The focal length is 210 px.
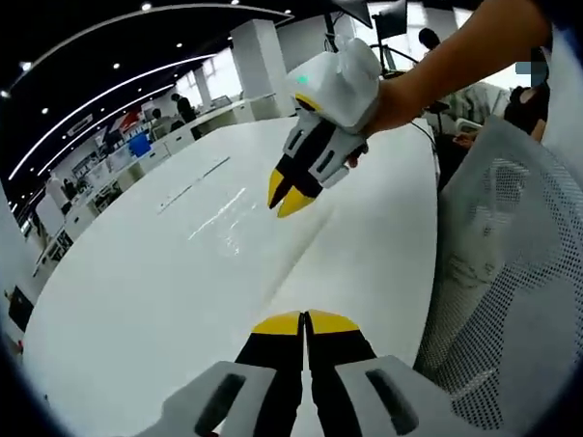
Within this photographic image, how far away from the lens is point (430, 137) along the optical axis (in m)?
0.440

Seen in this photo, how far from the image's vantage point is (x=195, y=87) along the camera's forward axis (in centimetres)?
467.9

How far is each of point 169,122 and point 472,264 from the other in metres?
4.007

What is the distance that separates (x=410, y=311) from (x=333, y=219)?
169mm

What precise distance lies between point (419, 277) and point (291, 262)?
0.155 metres

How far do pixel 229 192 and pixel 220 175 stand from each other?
12.5 centimetres

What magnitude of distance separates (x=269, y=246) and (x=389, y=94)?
242mm

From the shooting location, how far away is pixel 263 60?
323.4 centimetres

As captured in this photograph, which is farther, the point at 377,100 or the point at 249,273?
the point at 249,273

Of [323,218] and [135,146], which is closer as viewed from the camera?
[323,218]

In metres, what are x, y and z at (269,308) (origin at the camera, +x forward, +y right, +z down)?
(0.208, -0.024, 0.098)

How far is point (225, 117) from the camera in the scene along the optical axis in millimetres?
2741

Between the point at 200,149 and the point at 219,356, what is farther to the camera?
the point at 200,149

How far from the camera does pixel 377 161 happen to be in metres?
0.397

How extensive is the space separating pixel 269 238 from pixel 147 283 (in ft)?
0.765

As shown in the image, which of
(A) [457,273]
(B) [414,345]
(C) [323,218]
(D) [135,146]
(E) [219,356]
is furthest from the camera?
(D) [135,146]

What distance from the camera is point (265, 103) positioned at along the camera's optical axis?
3475 mm

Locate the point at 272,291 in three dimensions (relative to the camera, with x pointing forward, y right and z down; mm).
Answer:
(224, -22, 84)

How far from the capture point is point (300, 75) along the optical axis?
0.136 meters

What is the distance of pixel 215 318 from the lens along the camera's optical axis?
8.19 inches

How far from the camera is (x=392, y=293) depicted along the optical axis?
0.607ft

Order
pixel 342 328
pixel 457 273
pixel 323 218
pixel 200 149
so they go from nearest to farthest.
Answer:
pixel 342 328 → pixel 457 273 → pixel 323 218 → pixel 200 149

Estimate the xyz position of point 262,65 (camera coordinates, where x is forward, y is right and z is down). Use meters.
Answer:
(3.436, -0.675, -3.269)
